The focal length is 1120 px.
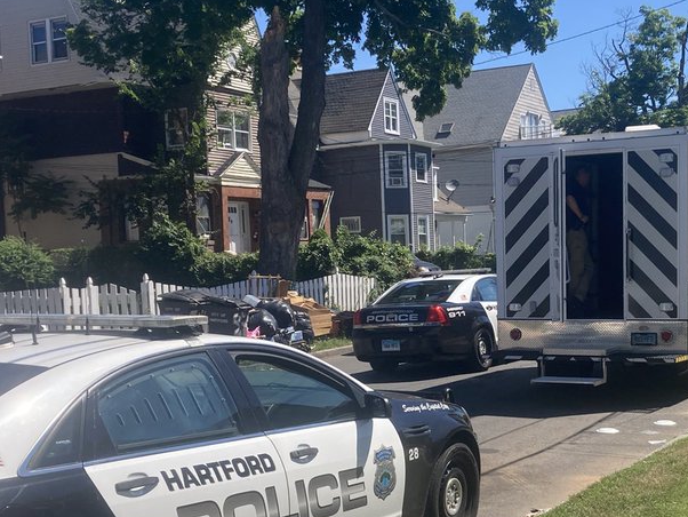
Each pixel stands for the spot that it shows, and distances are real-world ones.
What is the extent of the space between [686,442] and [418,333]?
20.0ft

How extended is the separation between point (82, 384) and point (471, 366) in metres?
12.0

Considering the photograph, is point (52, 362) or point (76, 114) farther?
point (76, 114)

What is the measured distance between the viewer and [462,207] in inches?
2129

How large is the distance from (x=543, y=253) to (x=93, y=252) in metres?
21.0

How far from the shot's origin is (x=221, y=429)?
5060 mm

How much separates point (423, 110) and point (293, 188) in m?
4.08

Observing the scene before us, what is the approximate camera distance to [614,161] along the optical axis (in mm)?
13050

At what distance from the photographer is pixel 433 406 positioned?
6709 millimetres

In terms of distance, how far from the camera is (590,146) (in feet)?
42.3

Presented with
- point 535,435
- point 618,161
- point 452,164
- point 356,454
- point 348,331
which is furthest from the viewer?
point 452,164

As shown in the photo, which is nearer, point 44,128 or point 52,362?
point 52,362

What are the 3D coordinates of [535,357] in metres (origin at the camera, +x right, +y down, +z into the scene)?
(2.31, 1.19, 13.30)

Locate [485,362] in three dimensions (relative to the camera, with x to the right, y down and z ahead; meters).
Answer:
(2.06, 1.51, 16.18)

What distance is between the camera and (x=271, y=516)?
5063 mm

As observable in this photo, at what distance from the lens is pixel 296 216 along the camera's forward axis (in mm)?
26413

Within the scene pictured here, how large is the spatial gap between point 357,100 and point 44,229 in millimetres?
14832

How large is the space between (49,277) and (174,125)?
396 inches

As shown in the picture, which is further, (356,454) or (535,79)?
(535,79)

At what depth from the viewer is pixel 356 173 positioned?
153 feet

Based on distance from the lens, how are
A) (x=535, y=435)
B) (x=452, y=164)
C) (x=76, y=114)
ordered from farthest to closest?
(x=452, y=164) > (x=76, y=114) > (x=535, y=435)

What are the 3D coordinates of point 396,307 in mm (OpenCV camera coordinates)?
(740, 688, 15828)

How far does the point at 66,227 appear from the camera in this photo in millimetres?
37825
